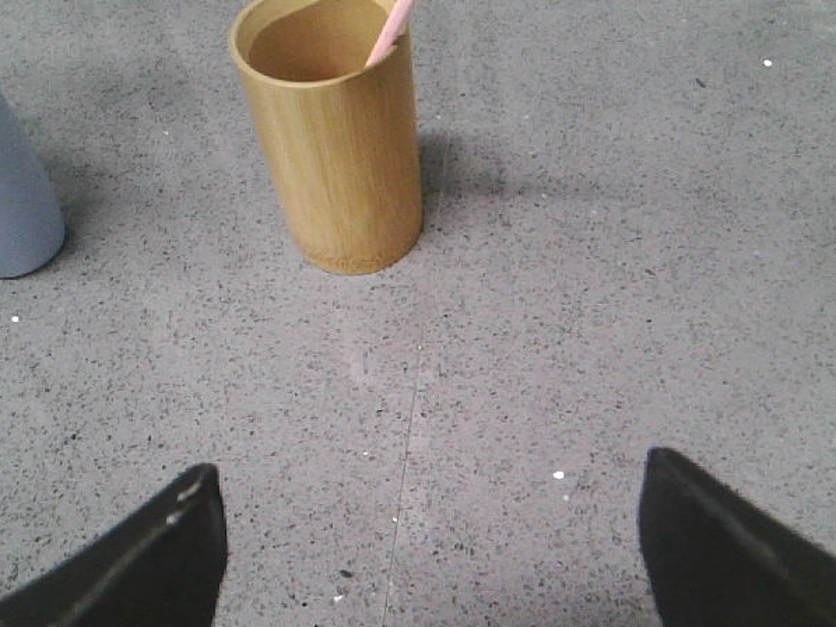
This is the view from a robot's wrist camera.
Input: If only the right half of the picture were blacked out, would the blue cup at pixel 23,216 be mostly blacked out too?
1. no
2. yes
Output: 1
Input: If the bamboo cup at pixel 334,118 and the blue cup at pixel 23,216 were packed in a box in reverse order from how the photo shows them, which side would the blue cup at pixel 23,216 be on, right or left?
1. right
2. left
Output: 1
